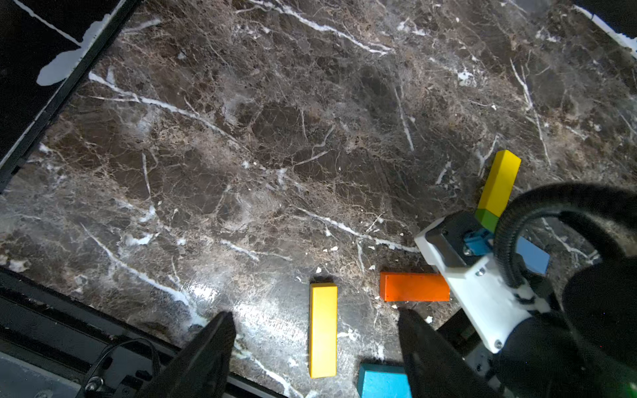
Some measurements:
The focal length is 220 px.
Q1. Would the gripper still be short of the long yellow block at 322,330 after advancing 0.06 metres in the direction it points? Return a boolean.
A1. True

